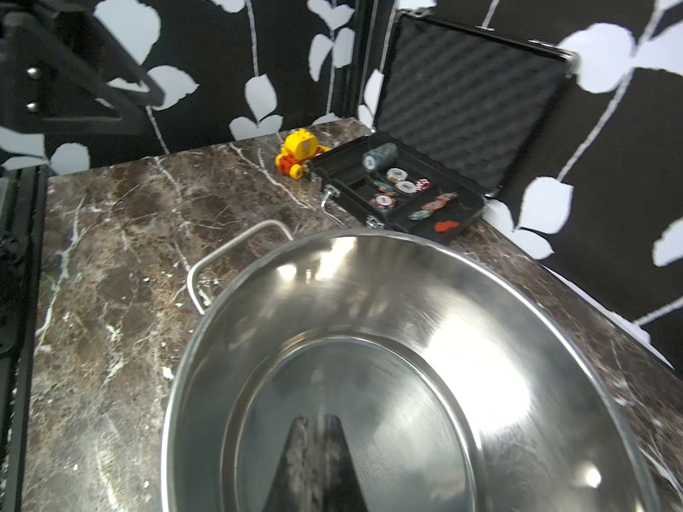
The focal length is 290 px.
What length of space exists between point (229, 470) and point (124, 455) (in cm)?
10.8

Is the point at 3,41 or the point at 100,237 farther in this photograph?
the point at 100,237

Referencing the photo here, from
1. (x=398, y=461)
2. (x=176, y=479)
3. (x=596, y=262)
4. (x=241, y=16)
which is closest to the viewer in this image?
(x=176, y=479)

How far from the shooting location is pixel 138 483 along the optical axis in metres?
0.246

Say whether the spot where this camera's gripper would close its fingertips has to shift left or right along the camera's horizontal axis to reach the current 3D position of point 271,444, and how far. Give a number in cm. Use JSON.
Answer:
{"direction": "left", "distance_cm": 6.4}

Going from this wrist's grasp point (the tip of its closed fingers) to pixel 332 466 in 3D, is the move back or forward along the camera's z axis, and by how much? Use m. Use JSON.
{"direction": "back", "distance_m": 0.023}

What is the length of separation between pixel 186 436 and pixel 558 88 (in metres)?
0.581

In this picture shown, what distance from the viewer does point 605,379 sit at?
1.286 ft

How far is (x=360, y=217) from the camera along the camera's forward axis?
51.5 cm

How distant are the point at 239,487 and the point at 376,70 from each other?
806mm

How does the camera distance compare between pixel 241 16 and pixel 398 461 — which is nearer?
pixel 398 461

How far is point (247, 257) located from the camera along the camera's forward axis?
438 mm

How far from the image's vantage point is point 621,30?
39.4 cm

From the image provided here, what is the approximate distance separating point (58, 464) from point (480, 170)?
691 millimetres

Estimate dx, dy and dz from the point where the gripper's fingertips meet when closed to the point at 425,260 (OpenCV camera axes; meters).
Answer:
(0.084, -0.048, 0.175)

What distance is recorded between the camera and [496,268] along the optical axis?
49.7 centimetres

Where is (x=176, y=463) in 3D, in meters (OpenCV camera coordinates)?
(-0.085, 0.100, 0.137)

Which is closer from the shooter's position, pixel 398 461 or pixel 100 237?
pixel 398 461

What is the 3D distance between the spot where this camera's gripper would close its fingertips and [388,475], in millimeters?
250

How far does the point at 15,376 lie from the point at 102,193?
1.039 ft

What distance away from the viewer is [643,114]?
1.308 feet

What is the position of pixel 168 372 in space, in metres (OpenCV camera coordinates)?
(-0.203, 0.127, 0.313)

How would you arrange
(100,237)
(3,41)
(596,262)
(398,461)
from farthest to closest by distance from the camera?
(596,262) → (100,237) → (398,461) → (3,41)

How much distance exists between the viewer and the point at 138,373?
307 mm

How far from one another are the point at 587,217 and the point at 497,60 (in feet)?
0.854

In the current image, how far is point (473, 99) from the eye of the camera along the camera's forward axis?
1.701ft

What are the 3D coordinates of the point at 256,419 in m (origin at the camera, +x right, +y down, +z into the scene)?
(-0.092, 0.164, 0.297)
